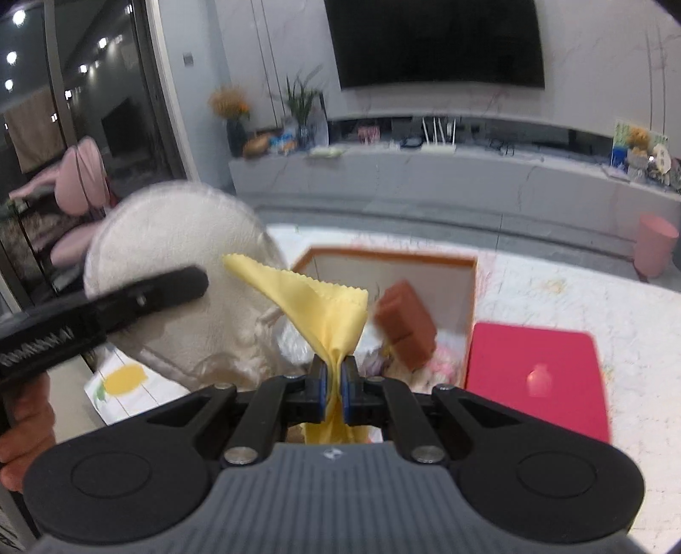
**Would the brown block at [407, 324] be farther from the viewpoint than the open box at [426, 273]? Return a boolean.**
false

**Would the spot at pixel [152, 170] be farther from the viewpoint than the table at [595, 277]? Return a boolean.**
true

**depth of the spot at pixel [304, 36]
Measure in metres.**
about 1.640 metres

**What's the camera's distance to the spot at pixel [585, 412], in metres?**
about 0.157 metres

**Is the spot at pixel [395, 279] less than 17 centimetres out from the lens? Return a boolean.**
false

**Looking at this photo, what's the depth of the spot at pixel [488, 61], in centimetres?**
about 117.3 centimetres

